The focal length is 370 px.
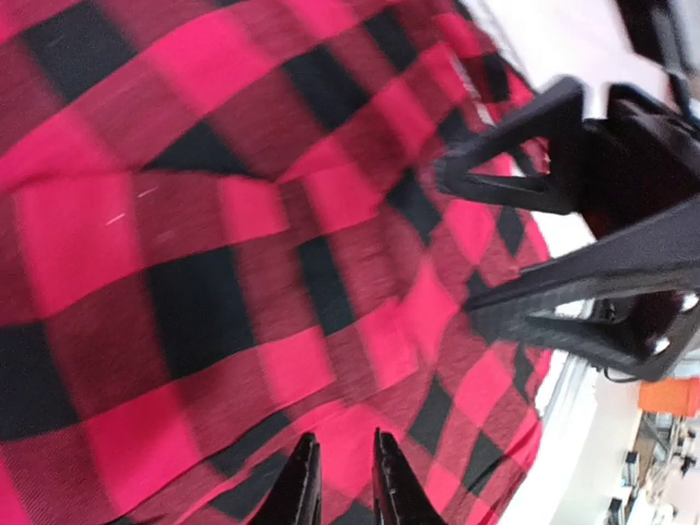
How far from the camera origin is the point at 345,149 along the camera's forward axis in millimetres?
172

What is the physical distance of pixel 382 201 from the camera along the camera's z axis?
7.03 inches

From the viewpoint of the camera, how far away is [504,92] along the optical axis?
0.244 metres

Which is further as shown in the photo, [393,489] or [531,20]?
[531,20]

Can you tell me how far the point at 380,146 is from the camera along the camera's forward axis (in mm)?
183

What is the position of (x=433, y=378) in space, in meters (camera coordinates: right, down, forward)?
(0.047, 0.065, 0.190)

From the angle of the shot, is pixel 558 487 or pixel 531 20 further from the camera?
pixel 558 487

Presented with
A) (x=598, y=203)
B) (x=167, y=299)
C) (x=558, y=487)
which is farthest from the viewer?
(x=558, y=487)

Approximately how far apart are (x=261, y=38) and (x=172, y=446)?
0.173 meters

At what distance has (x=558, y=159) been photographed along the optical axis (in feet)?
0.453

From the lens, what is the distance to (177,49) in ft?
0.416

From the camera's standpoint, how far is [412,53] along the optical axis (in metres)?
0.213

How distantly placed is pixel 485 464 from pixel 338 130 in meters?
0.235

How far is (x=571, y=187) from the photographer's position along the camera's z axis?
0.145 meters

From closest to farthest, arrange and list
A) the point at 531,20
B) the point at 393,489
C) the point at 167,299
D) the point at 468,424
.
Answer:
1. the point at 393,489
2. the point at 167,299
3. the point at 468,424
4. the point at 531,20

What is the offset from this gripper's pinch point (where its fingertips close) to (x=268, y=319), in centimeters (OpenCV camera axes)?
(-3.0, -2.8, 4.3)

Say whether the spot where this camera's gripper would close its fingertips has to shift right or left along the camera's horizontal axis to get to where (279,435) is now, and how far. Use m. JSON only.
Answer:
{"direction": "left", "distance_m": 0.027}

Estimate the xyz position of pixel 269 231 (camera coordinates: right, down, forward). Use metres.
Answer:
(-0.029, -0.010, 0.139)

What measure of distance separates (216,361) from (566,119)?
0.531ft

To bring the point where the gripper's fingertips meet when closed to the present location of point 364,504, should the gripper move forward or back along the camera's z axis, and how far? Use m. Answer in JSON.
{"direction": "back", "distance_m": 0.033}

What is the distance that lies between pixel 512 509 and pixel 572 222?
293 millimetres

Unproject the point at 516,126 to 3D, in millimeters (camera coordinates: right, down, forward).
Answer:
(66, -51, 128)

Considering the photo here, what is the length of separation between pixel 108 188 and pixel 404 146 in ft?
0.480

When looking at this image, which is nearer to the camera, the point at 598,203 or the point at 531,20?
the point at 598,203

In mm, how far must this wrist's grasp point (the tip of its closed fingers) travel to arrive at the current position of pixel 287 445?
57

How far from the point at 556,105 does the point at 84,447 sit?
8.37 inches

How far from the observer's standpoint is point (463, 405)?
0.692 feet
